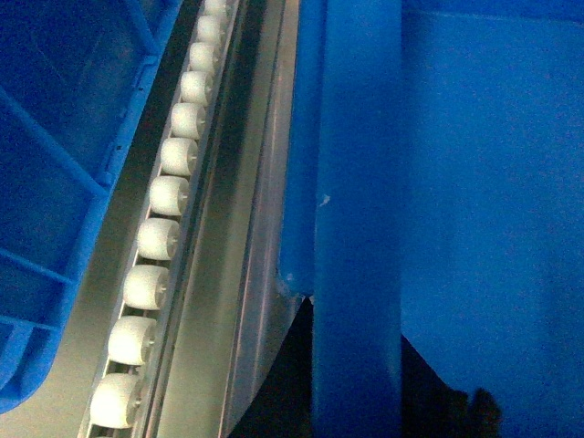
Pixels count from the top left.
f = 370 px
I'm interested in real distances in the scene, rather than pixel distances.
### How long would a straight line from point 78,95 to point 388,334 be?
Best guess: 22.8 cm.

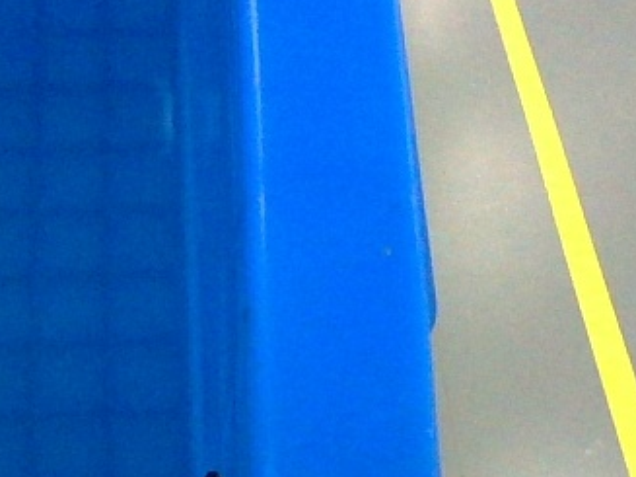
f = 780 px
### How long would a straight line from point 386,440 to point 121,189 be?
Best guess: 18.4 cm.

